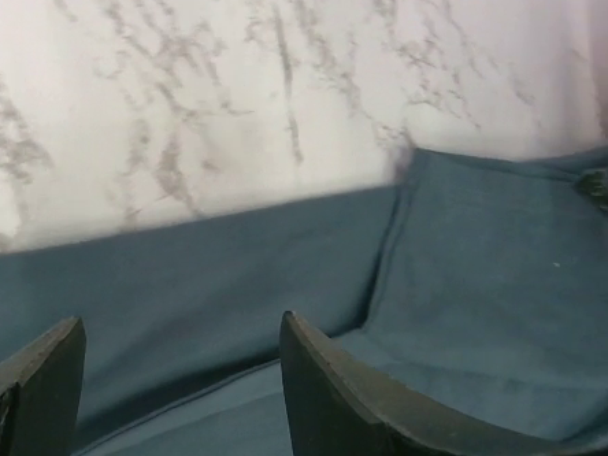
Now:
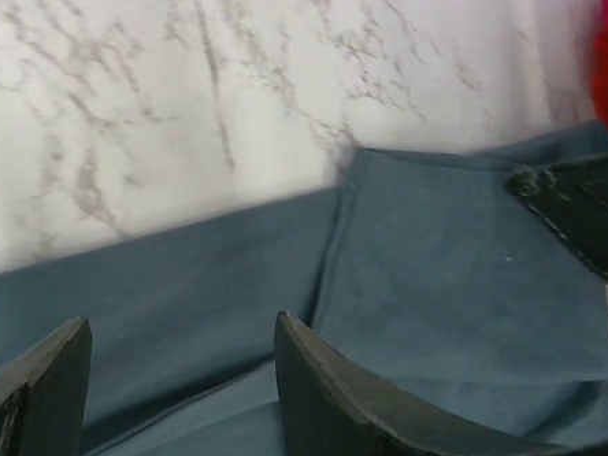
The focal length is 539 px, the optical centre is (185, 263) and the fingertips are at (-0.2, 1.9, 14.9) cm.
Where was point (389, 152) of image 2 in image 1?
[446, 155]
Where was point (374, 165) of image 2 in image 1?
[432, 165]
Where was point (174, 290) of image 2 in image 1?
[242, 269]
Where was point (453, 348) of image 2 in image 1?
[501, 344]
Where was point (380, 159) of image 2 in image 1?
[437, 160]
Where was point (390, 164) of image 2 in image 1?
[447, 166]
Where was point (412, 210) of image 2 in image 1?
[466, 210]
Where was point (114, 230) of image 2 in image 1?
[190, 210]
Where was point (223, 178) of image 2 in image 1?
[292, 169]
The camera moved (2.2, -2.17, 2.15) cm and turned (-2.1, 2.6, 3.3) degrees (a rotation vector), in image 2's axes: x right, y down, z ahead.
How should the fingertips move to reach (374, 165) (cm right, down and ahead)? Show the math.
In image 1: (432, 165)
Lens distortion: small
Without the rotation = (432, 165) rotated by (2.1, -2.6, -3.3) degrees = (398, 133)
Disparity in y = 133 - 165 = -32 px
Pixels from centre = 133 - 263 = -130 px
Depth = (focal length × move down - pixels from centre × move ahead) / disparity = (539 × (-2.17) - (-130) × 2.15) / (-32) = (-1169.63 - (-279.5)) / (-32) = -890.13 / (-32) = 27.8 cm
Right of the camera = (x - centre x) × depth / focal length = (374 - 185) × 27.8 / 539 = 9.7 cm
Down from the camera = (y - centre y) × depth / focal length = (165 - 263) × 27.8 / 539 = -5.1 cm
From the fingertips = (right, down, depth) - fingertips = (9.7, -5.1, 27.8) - (-0.2, 1.9, 14.9) = (9.9, -7.0, 12.9) cm
Between the fingers? no
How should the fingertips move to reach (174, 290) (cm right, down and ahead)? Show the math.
In image 1: (242, 269)
Lens distortion: small
Without the rotation = (242, 269) rotated by (2.1, -2.6, -3.3) degrees = (217, 247)
Disparity in x = 217 - 174 = 43 px
Pixels from centre = 217 - 185 = 32 px
Depth = (focal length × move right - pixels from centre × move ahead) / disparity = (539 × 2.2 - 32 × 2.15) / 43 = (1185.8 - 68.8) / 43 = 1117 / 43 = 26.0 cm
Right of the camera = (x - centre x) × depth / focal length = (174 - 185) × 26.0 / 539 = -0.5 cm
Down from the camera = (y - centre y) × depth / focal length = (290 - 263) × 26.0 / 539 = 1.3 cm
From the fingertips = (right, down, depth) - fingertips = (-0.5, 1.3, 26.0) - (-0.2, 1.9, 14.9) = (-0.3, -0.6, 11.1) cm
Between the fingers? no
